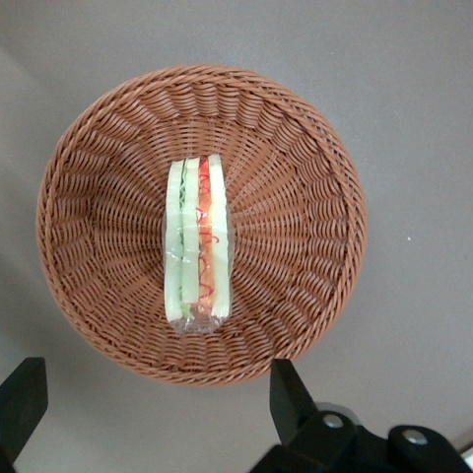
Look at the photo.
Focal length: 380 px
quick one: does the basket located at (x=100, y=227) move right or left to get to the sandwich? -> Right
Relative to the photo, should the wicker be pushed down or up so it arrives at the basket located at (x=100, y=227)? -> Up
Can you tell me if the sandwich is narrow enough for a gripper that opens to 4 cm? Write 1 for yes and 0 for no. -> 0
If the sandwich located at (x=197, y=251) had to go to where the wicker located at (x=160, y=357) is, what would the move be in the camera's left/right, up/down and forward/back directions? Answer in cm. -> Left by 3.6 cm / down by 10.8 cm / forward by 9.0 cm
